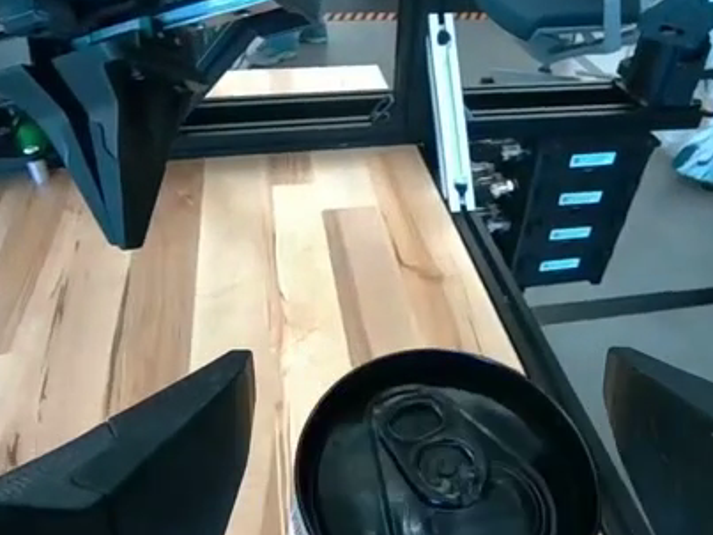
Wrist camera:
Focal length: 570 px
i need the depth for the point at (588, 105)
Measure in m.
Answer: 0.563 m.
i need the depth for the point at (453, 153)
Measure in m.
Answer: 0.443 m.
i need the depth for the point at (595, 66)
Measure in m.
Answer: 2.019 m.
i need the depth for the point at (671, 46)
Measure in m.
Answer: 0.504 m.
i need the depth for the point at (227, 103)
Measure in m.
Answer: 0.523 m.
i need the depth for the point at (593, 59)
Measure in m.
Answer: 2.061 m.
